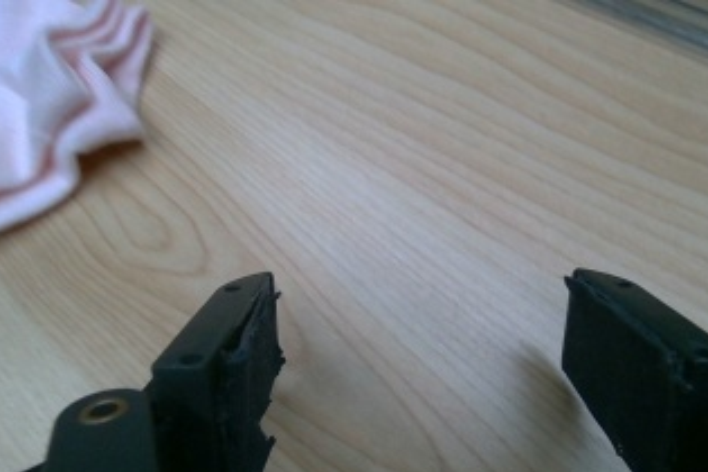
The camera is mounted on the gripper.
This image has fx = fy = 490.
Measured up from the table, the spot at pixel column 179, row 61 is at 0.0 cm.
